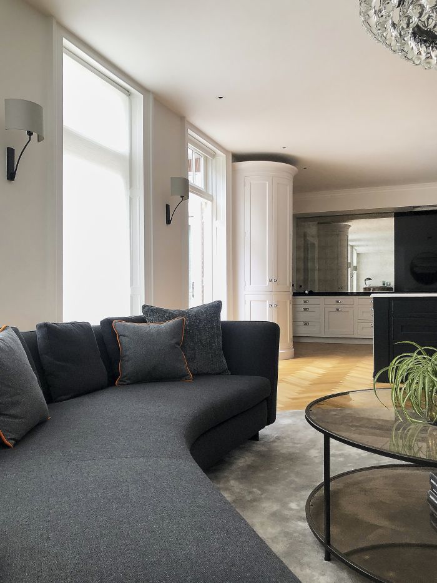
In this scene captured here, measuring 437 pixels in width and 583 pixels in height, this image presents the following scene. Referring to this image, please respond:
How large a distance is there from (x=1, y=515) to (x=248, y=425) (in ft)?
5.84

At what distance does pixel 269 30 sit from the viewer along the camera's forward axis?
346 centimetres

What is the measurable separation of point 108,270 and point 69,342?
5.54 ft

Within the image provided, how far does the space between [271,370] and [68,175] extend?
2.01 m

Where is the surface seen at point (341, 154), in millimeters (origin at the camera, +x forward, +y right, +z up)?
(6711, 1627, 1804)

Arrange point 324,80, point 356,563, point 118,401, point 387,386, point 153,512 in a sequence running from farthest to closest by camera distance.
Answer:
point 387,386 > point 324,80 > point 118,401 > point 356,563 > point 153,512

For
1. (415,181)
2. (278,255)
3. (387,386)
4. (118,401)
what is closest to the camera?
(118,401)

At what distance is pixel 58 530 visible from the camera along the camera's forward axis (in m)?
1.04

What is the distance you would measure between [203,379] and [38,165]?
1676 mm

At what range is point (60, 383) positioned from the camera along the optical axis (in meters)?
2.38

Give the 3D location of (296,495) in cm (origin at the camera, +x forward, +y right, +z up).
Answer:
(229, 35, -91)

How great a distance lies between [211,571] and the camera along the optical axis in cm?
91

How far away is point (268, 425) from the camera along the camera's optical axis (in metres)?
3.45

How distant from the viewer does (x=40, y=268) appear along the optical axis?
3.19 metres

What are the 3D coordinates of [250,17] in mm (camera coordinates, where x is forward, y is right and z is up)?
(3301, 205, 1775)

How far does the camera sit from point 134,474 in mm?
1379

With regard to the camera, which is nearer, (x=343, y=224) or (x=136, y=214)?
(x=136, y=214)

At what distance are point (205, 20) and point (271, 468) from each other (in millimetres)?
2806

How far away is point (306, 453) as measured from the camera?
2.88 m

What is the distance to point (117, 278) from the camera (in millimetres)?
4219

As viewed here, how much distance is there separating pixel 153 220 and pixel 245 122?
5.59 feet

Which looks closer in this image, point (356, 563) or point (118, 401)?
point (356, 563)
